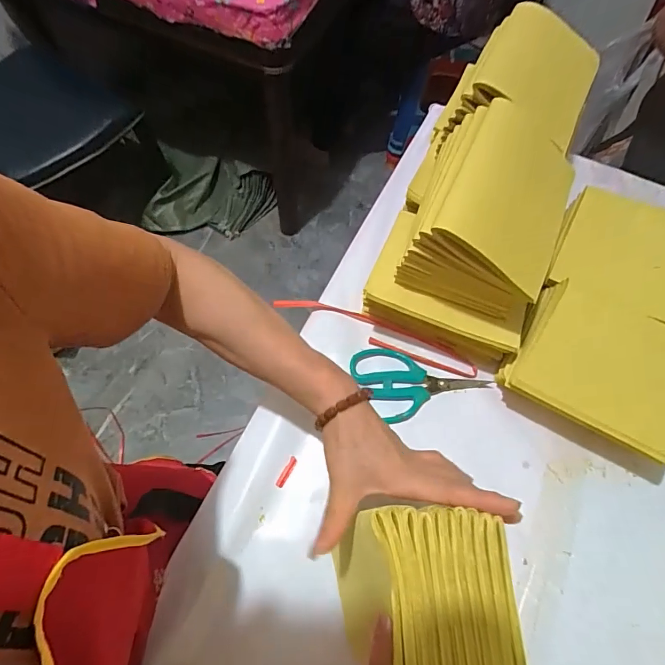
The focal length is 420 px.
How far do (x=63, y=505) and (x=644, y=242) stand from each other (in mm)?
545

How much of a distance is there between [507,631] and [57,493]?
0.850 ft

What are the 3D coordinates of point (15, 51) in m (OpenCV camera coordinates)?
(-1.053, -0.934, 1.393)

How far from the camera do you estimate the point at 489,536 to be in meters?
0.268

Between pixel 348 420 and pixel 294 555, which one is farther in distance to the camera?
pixel 294 555

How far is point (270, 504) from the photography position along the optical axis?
1.372 ft

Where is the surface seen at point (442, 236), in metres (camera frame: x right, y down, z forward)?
(0.092, -0.080, 0.351)

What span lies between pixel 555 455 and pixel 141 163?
77.53 inches

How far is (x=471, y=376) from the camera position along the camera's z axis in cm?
47.0

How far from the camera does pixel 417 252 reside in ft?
1.264

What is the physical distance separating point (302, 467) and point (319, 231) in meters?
1.383

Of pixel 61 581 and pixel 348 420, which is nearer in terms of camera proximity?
pixel 61 581

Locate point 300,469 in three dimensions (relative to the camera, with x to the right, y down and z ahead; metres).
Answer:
(-0.033, 0.142, 0.434)

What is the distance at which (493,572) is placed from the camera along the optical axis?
26.1 cm

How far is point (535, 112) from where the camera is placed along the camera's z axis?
498 millimetres

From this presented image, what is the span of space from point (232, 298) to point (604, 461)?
1.358ft

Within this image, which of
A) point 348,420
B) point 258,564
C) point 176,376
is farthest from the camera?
point 176,376

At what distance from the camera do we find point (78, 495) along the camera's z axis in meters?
0.219

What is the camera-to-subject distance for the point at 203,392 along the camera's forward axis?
1.398m

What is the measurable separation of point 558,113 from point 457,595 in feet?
1.699

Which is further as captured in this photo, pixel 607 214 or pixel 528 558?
pixel 607 214

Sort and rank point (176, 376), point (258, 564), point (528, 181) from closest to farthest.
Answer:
1. point (258, 564)
2. point (528, 181)
3. point (176, 376)

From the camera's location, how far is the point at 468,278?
386 mm
